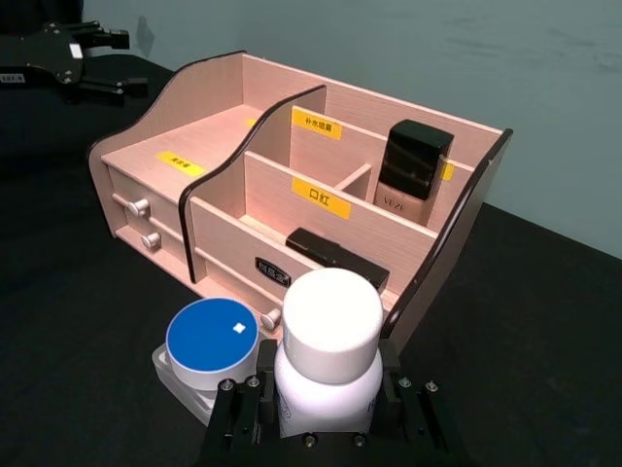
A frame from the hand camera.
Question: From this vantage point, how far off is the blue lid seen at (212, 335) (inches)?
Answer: 8.8in.

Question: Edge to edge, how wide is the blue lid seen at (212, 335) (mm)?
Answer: 53mm.

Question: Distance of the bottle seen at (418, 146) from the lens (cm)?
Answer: 24.2cm.

